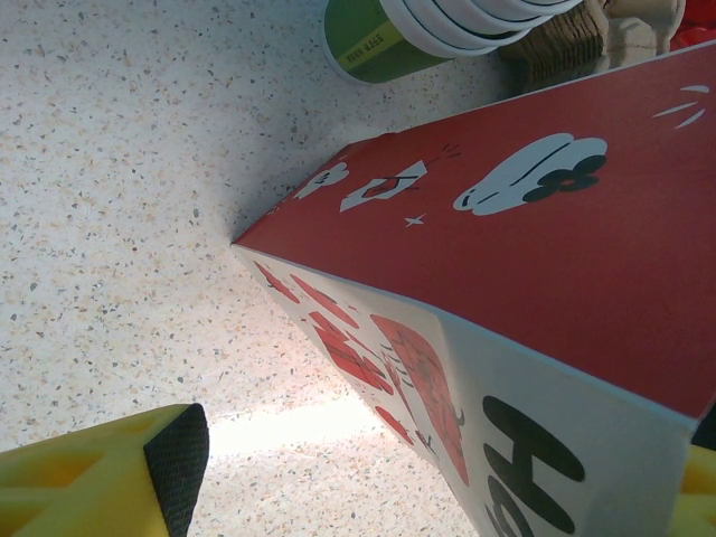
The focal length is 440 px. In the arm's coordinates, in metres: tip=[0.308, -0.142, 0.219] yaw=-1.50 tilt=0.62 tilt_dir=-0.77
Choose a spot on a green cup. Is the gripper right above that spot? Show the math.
Green cup: pixel (366, 49)
Going straight down, the gripper lands at: (212, 300)
Gap right in the picture ≈ 0.080 m
Gap up in the picture ≈ 0.149 m
Picture right, in the arm's axes = (cos(yaw), sin(yaw)) = (cos(-1.50), sin(-1.50)) = (0.071, -0.997)
Picture up, in the arm's axes = (-sin(yaw), cos(yaw)) = (0.997, 0.071)
Move = gap right × picture right + gap up × picture up = 0.080 × (0.071, -0.997) + 0.149 × (0.997, 0.071) = (0.154, -0.069) m
New position = tip + move = (0.308, -0.142) + (0.154, -0.069) = (0.462, -0.211) m
Length of the move = √(0.154² + (-0.069)²) = 0.169 m
Lined up (within 0.02 m)? 0.169 ≥ 0.02, so no
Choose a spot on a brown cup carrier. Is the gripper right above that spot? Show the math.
Brown cup carrier: pixel (600, 36)
Going straight down, the gripper lands at: (212, 300)
Gap right in the picture ≈ 0.224 m
Gap up in the picture ≈ 0.168 m
Picture right, in the arm's axes = (cos(yaw), sin(yaw)) = (cos(-1.50), sin(-1.50)) = (0.071, -0.997)
Picture up, in the arm's axes = (-sin(yaw), cos(yaw)) = (0.997, 0.071)
Move = gap right × picture right + gap up × picture up = 0.224 × (0.071, -0.997) + 0.168 × (0.997, 0.071) = (0.183, -0.211) m
New position = tip + move = (0.308, -0.142) + (0.183, -0.211) = (0.491, -0.353) m
Length of the move = √(0.183² + (-0.211)²) = 0.279 m
Lined up (within 0.02 m)? 0.279 ≥ 0.02, so no
